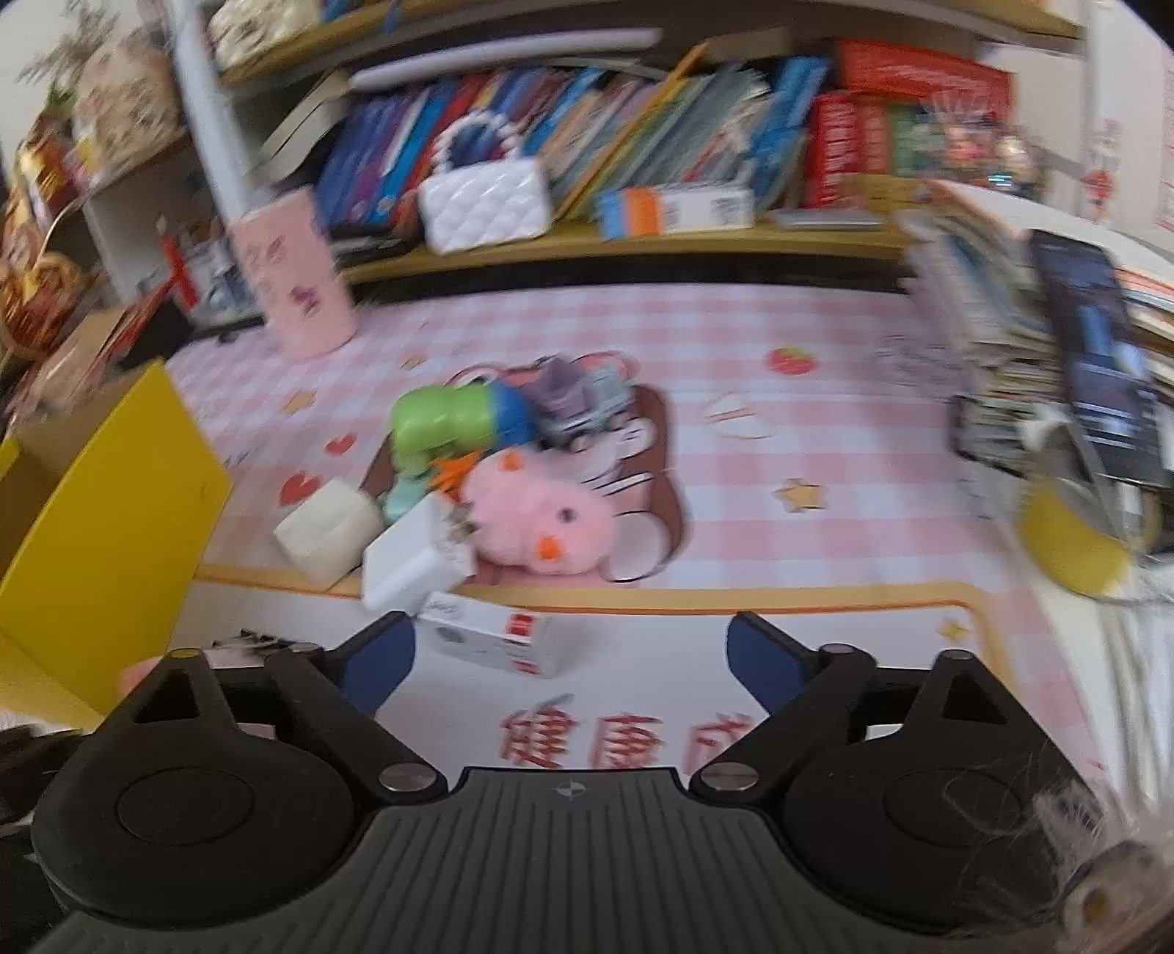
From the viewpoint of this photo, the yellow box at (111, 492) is 24.2 centimeters away.
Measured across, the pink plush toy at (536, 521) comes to 4.7 centimeters.
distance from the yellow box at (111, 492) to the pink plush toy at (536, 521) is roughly 25.7 centimeters
